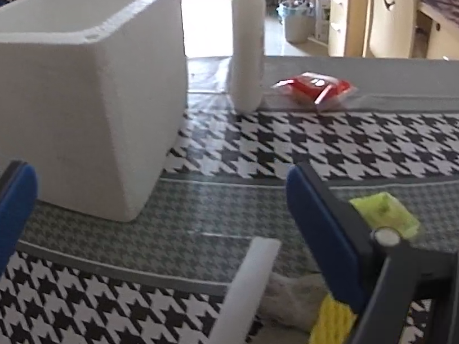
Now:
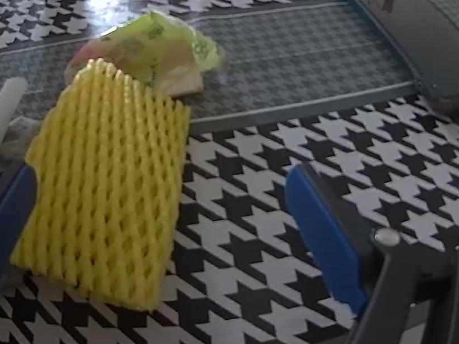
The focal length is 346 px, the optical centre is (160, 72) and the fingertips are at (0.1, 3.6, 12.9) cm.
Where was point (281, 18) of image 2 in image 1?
[446, 191]
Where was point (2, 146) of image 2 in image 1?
[262, 300]
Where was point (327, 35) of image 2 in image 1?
out of view
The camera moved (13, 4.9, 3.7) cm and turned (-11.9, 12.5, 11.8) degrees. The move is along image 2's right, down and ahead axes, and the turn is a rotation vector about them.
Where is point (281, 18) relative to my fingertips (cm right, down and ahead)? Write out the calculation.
Same point in image 1: (446, 191)
Lens distortion: too large to triangulate
Estimated depth ≈ 25.6 cm
Right of the camera ≈ 9.4 cm
Down from the camera ≈ -4.2 cm
Offset = (right, down, depth) − fingertips = (9.4, -4.2, 25.6) − (0.1, 3.6, 12.9) = (9.3, -7.8, 12.7) cm
Would closing now pinch that exact spot? no
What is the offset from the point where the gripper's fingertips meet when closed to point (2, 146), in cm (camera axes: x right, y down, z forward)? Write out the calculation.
Same point in image 1: (262, 300)
Lens distortion: too large to triangulate
Estimated depth ≈ 16.7 cm
Right of the camera ≈ -8.4 cm
Down from the camera ≈ 3.9 cm
Offset = (right, down, depth) − fingertips = (-8.4, 3.9, 16.7) − (0.1, 3.6, 12.9) = (-8.5, 0.3, 3.8) cm
Would closing now pinch that exact spot? no
